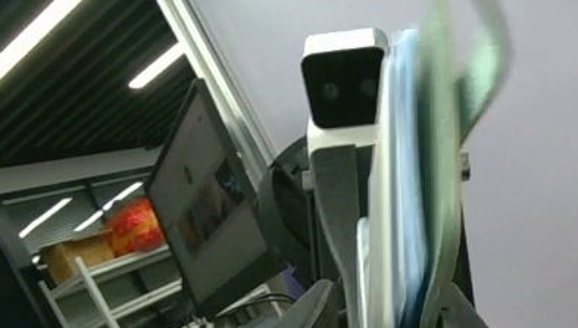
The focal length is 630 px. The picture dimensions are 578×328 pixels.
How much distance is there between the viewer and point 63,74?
3.90 metres

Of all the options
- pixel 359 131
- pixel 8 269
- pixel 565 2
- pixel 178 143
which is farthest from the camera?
pixel 8 269

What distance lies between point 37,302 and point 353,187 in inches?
180.82

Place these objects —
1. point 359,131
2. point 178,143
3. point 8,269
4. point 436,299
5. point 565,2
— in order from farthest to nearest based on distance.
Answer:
point 8,269, point 178,143, point 565,2, point 359,131, point 436,299

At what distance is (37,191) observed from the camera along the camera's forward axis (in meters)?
4.74

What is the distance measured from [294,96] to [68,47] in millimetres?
3187

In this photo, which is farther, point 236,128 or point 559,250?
point 236,128

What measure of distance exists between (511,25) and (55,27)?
10.131ft

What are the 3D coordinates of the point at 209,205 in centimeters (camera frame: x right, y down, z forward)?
(-8.3, 4.6, 72.2)

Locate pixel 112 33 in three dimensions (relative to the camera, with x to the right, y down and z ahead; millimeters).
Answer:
(-927, -701, 3736)

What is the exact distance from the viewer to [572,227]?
1.991 feet

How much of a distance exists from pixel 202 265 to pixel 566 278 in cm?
43.1

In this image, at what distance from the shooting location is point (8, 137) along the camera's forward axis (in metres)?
4.29

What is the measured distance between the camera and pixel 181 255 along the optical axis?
857mm

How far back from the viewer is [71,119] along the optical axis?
4.47 m

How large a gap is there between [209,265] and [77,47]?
3209 millimetres

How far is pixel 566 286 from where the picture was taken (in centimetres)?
61.6

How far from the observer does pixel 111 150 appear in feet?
16.73

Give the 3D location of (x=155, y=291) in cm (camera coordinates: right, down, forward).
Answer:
(-91.7, 90.8, 465.0)

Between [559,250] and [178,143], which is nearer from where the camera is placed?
[559,250]

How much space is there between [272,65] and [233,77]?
0.187 feet

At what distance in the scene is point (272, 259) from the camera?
625 millimetres

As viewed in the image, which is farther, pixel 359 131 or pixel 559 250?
pixel 559 250
